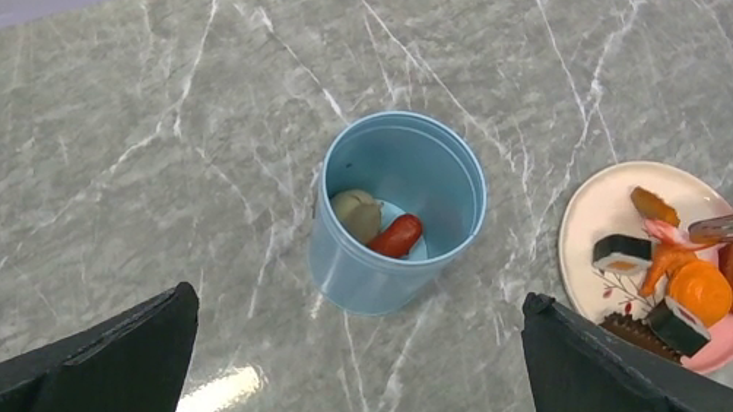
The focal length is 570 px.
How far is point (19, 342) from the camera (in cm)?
43.2
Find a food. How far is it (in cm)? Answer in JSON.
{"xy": [618, 253], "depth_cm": 49.6}
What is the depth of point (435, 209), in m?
0.458
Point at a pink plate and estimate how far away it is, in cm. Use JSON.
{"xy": [602, 211], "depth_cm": 55.0}
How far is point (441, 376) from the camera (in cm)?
48.1
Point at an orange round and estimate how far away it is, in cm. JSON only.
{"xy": [698, 287], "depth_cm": 50.5}
